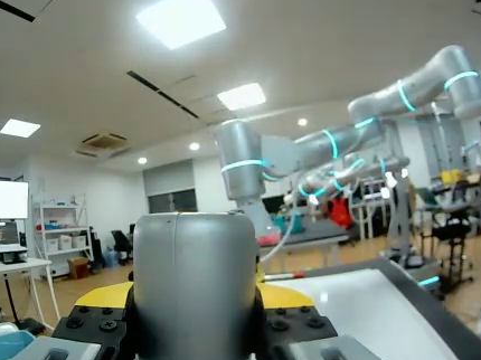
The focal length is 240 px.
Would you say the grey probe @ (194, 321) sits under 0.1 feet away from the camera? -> No.
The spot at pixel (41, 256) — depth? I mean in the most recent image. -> 9.9 feet.
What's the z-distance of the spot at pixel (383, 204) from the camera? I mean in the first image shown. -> 13.4 feet.
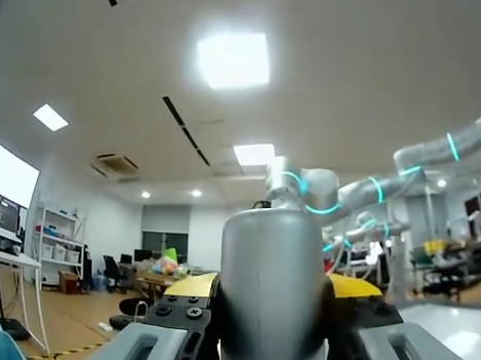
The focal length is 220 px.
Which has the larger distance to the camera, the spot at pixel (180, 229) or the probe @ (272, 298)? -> The spot at pixel (180, 229).
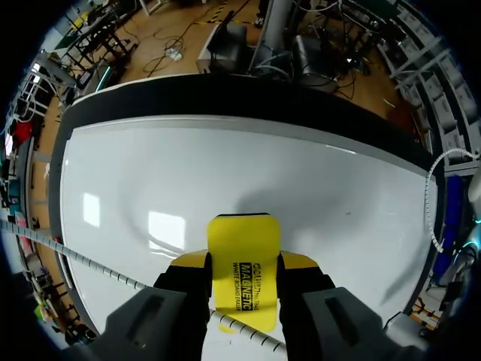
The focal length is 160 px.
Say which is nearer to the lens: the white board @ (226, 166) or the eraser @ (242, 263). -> The eraser.
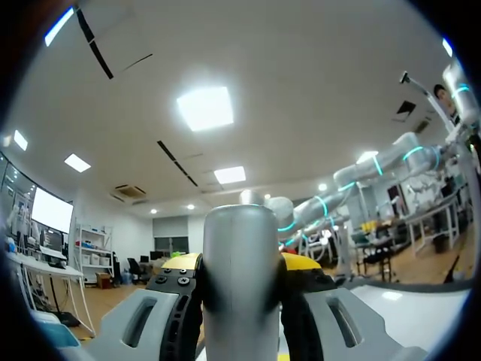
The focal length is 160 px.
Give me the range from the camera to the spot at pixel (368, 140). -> 8.5 feet.
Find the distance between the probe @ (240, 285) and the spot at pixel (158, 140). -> 8.3 feet.
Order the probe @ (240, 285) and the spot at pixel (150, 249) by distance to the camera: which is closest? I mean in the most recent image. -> The probe @ (240, 285).
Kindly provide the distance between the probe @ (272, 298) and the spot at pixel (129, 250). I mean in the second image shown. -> 19.5 feet.
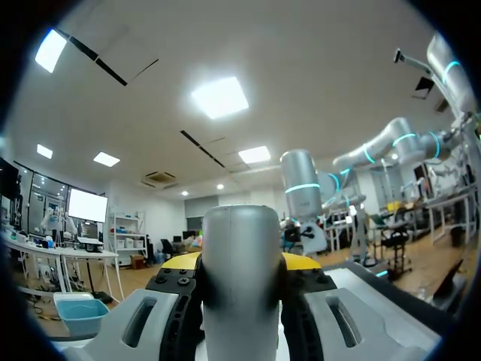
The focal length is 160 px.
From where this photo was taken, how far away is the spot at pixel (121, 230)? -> 10.6 feet.
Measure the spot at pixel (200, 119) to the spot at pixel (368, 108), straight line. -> 9.6 feet.
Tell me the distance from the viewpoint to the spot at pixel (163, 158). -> 10.3 feet.
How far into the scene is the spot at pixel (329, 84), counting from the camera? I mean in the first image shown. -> 10.8 feet.
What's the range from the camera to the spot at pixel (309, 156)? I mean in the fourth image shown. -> 10.2 feet.
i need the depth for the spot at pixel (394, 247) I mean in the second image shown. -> 5.6 feet.
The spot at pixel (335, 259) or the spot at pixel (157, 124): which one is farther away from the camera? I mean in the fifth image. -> The spot at pixel (335, 259).
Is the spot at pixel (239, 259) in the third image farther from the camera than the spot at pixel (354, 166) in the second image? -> No.
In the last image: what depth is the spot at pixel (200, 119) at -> 7.3 feet.
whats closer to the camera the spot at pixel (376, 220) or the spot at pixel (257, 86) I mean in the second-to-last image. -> The spot at pixel (257, 86).
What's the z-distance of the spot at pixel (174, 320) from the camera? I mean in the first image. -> 0.2 feet.
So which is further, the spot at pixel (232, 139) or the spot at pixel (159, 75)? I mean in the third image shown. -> The spot at pixel (159, 75).
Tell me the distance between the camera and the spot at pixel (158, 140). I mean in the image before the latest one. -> 6.9 feet.
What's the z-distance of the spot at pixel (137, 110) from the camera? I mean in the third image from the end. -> 0.5 feet.
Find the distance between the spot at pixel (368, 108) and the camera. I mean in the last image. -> 6.3 feet.
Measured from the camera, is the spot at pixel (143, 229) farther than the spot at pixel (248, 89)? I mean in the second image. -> Yes.
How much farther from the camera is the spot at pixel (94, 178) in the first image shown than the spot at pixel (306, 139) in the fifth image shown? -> 5.7 feet.
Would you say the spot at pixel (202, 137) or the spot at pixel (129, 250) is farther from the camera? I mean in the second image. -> The spot at pixel (129, 250).
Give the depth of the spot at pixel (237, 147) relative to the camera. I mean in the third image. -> 0.5 feet.
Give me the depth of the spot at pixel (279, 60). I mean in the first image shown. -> 8.6 feet.
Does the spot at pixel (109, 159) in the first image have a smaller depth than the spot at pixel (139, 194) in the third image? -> No.
